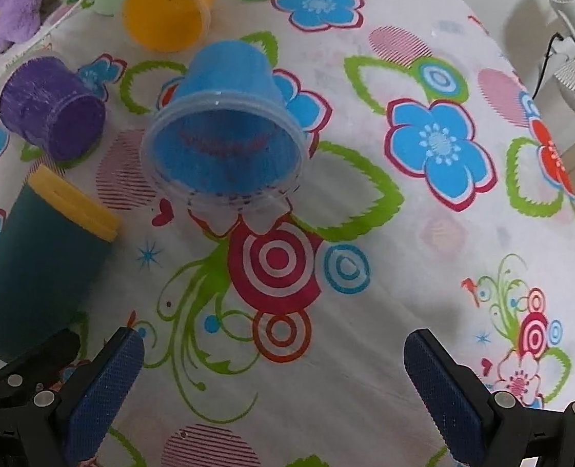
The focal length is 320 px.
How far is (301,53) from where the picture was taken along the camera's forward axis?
0.702ft

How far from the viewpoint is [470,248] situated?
0.537ft

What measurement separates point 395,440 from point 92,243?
19.0 centimetres

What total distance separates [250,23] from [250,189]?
0.552 feet

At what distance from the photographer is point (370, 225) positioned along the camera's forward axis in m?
0.170

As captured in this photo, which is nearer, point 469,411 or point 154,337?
point 469,411

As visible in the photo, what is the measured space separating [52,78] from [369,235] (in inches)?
9.25

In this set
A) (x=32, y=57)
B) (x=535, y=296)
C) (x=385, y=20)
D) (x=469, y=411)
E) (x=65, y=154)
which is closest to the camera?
(x=469, y=411)

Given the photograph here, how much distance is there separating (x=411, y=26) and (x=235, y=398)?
0.318 m

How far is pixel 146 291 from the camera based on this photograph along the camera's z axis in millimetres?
164

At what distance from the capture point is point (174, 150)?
15.4cm

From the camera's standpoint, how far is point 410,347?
0.348ft

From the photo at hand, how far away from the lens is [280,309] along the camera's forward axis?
6.23 inches

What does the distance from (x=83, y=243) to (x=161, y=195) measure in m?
0.060

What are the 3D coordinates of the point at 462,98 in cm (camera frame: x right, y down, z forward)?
(13.4, -10.3, 19.8)

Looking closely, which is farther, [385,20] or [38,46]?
[38,46]

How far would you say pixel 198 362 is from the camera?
5.96 inches

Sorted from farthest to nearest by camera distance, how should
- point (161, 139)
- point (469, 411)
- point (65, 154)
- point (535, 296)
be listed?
point (65, 154), point (535, 296), point (161, 139), point (469, 411)

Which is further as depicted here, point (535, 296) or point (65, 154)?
point (65, 154)

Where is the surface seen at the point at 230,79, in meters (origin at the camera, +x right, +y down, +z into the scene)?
(-0.024, -0.067, 0.125)

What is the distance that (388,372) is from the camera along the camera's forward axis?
0.479 feet

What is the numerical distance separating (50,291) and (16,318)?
2.9 centimetres

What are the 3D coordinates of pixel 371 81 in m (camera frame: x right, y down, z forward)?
(0.061, -0.109, 0.203)
